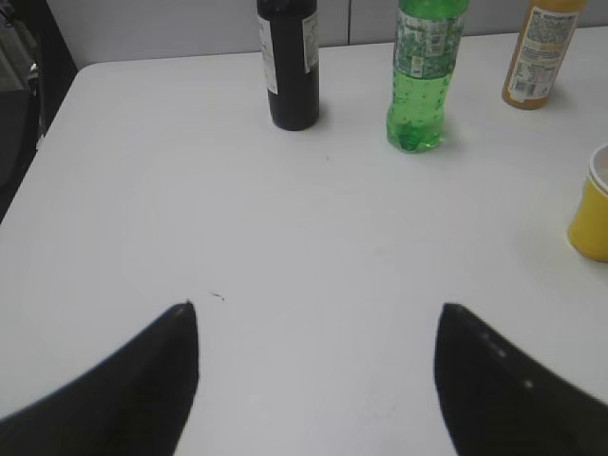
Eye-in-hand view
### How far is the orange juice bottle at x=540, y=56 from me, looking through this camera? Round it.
49 cm

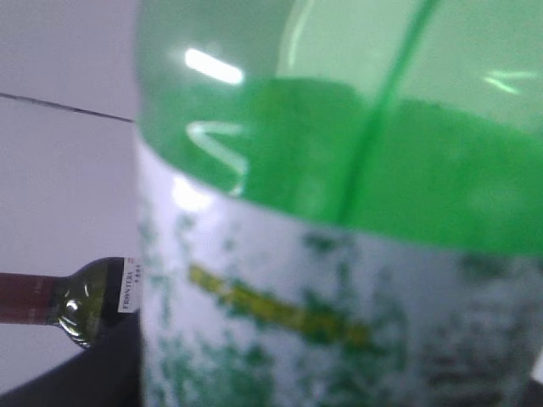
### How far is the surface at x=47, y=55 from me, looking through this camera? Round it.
35 cm

